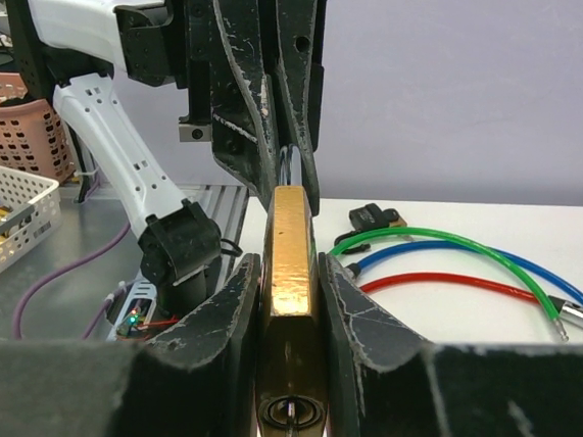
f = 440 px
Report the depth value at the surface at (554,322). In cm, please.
55.1 cm
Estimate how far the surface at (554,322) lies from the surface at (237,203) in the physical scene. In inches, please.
20.5 in
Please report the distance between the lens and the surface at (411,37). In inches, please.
26.8 in
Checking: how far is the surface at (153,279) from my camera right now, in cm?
51.1 cm
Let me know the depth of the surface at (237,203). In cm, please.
79.9 cm
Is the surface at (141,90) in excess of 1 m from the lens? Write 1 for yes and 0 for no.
0
